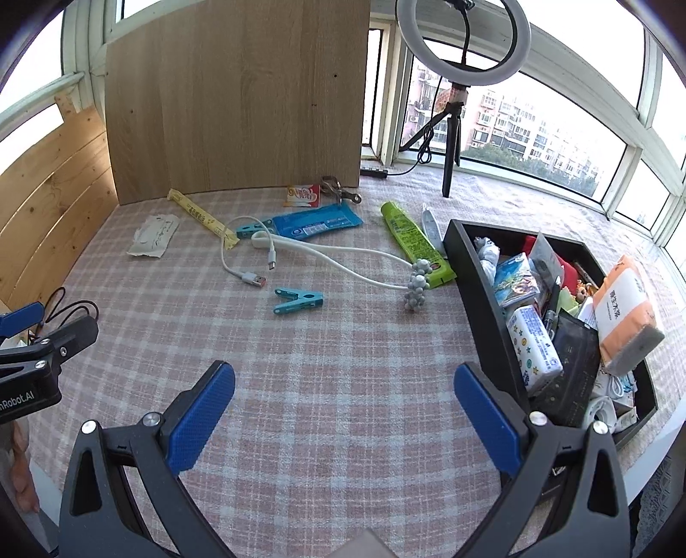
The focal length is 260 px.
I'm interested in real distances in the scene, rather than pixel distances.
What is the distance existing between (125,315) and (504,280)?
18.86 inches

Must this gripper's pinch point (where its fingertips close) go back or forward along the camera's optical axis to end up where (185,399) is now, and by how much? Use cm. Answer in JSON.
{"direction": "back", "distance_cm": 5.7}

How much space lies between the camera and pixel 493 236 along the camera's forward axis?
336 mm

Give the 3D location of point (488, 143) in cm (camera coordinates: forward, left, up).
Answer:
(52.1, -36.4, 35.9)

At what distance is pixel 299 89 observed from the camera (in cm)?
33.3

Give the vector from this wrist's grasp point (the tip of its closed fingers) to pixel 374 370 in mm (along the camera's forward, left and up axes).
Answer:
(109, -28, -43)

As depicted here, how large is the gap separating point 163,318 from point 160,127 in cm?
36.7

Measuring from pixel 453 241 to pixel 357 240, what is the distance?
13.1 cm

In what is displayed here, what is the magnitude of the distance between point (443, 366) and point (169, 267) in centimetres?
36.3

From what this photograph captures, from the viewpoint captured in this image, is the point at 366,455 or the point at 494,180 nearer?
the point at 366,455

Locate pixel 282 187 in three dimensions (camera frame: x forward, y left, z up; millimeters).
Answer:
(442, 110, 177)

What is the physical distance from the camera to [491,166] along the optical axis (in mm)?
563

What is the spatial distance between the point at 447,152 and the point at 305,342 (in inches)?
16.35

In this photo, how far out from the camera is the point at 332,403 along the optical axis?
8.50 inches

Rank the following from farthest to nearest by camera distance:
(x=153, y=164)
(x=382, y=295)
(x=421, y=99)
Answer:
(x=421, y=99) > (x=153, y=164) > (x=382, y=295)

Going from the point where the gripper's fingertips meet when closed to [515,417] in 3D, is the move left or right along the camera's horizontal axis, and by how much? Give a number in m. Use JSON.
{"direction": "right", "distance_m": 0.053}

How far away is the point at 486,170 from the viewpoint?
21.54 inches

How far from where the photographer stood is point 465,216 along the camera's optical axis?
1.377 feet

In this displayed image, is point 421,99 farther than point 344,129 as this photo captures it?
Yes

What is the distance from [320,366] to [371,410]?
0.206ft

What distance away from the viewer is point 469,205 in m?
0.45

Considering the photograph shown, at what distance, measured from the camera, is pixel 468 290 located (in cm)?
28.3

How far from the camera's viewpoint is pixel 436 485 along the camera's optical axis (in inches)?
6.57

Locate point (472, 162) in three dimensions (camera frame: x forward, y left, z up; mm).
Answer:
(554, -323, 309)

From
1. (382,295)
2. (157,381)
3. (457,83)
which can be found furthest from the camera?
(457,83)

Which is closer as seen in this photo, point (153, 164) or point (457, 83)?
point (457, 83)

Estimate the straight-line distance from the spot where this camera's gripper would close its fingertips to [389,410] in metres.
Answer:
0.12
